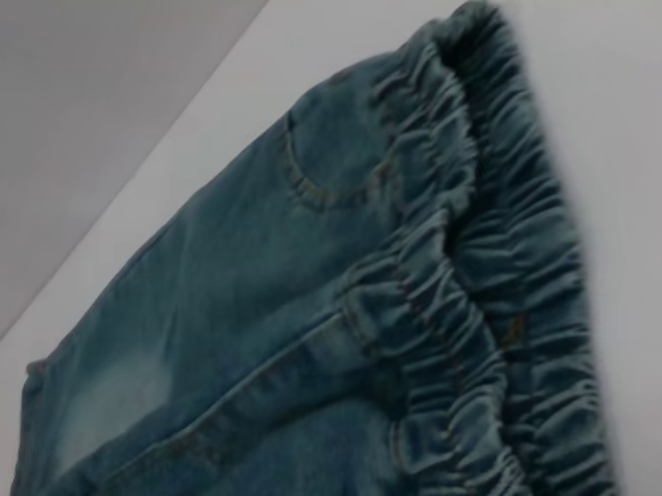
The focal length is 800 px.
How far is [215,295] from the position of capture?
394mm

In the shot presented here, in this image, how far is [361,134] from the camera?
1.048ft

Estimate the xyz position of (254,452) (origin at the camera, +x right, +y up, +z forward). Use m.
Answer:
(-0.029, -0.078, 0.306)

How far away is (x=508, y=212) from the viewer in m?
0.247

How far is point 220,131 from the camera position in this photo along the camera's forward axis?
1.569 feet

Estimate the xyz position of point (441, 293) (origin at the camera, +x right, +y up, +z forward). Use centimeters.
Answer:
(3.2, -1.3, 23.5)

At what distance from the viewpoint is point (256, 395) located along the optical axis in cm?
29.6

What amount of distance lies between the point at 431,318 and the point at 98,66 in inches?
13.62

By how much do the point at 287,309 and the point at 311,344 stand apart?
2.1 centimetres

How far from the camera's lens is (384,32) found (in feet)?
1.159

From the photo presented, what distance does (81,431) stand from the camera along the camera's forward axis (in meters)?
0.513

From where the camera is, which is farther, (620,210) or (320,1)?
(320,1)

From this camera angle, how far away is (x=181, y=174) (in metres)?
0.513

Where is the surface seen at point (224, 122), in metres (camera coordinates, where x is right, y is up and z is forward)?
(-0.063, 0.075, 0.476)

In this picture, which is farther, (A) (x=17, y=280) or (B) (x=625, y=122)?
(A) (x=17, y=280)

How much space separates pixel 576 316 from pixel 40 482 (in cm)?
44.6

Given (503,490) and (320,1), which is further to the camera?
(320,1)

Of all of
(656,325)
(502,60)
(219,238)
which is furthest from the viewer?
(219,238)

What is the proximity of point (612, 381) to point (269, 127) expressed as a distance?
9.19 inches

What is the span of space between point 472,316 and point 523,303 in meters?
0.015

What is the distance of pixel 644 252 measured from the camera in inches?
8.40

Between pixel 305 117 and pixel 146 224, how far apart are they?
0.212 metres

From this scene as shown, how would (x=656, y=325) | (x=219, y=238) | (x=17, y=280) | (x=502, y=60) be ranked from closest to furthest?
(x=656, y=325), (x=502, y=60), (x=219, y=238), (x=17, y=280)
